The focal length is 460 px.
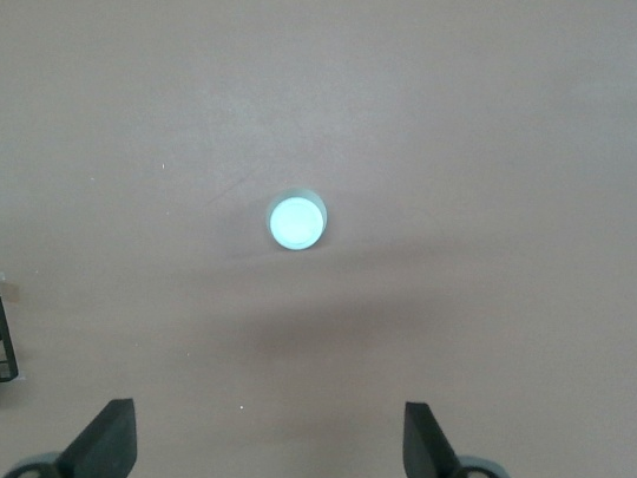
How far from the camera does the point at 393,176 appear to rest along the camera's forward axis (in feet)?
1.848

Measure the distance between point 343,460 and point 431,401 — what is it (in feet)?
0.460

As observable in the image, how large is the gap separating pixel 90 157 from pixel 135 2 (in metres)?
0.188

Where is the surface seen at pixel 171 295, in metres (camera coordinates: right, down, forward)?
(-0.185, 0.071, 0.568)

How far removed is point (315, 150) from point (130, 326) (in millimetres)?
321

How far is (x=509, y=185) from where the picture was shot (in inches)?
22.44

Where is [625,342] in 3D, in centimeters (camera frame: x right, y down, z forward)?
(39.9, 13.5, 59.8)

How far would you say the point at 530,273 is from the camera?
58.3cm

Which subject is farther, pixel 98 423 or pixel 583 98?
pixel 583 98

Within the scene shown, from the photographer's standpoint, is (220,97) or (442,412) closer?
(220,97)

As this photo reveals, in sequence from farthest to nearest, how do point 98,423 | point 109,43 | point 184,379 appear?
1. point 184,379
2. point 109,43
3. point 98,423

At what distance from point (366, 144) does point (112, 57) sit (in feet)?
1.044

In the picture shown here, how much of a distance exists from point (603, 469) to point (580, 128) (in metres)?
0.453

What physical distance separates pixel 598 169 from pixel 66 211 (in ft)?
2.161

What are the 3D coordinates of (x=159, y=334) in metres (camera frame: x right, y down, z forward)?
(-0.202, 0.122, 0.572)

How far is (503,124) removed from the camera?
56.1 cm

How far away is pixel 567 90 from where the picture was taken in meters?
0.560

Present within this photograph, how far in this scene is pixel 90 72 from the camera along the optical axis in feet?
1.750

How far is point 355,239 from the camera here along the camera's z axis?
0.570 m

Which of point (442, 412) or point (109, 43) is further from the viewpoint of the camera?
point (442, 412)

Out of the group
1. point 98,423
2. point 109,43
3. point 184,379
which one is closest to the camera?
point 98,423

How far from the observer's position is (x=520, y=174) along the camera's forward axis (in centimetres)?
56.9

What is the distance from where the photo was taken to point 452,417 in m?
0.600
